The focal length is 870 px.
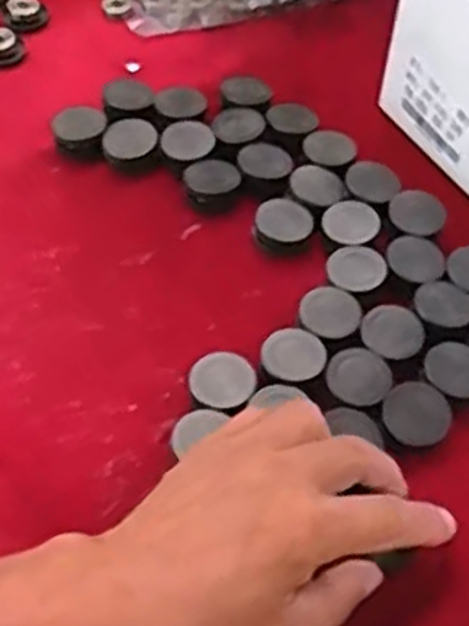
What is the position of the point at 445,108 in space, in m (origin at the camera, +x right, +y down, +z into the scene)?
(0.126, -0.123, 0.515)

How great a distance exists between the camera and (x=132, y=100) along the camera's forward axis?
1.803 ft

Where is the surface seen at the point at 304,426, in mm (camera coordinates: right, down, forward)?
(30, 49, 374)

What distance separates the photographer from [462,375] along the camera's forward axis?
43.9 centimetres

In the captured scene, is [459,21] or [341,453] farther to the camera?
[459,21]

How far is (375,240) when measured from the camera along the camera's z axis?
49.1cm

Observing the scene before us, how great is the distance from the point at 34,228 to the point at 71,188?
0.124 feet

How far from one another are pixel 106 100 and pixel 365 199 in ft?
0.581

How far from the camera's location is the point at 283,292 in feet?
1.571

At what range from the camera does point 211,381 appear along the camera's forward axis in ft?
1.423

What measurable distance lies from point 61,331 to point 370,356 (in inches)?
6.50

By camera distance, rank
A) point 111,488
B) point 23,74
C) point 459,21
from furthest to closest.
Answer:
point 23,74, point 459,21, point 111,488

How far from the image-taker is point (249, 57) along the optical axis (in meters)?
0.612

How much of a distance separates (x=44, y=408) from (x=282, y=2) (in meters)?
0.352

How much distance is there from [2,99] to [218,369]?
25.7cm

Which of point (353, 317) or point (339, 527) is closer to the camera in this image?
point (339, 527)

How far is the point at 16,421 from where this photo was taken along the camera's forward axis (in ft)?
1.433

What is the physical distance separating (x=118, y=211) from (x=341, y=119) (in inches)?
6.84

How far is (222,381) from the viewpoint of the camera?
0.434 m

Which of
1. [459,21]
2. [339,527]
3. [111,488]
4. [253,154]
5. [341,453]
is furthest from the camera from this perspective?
[253,154]

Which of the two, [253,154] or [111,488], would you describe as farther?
[253,154]

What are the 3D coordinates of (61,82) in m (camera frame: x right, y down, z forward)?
(-0.113, -0.152, 0.575)

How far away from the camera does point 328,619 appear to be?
35.5cm
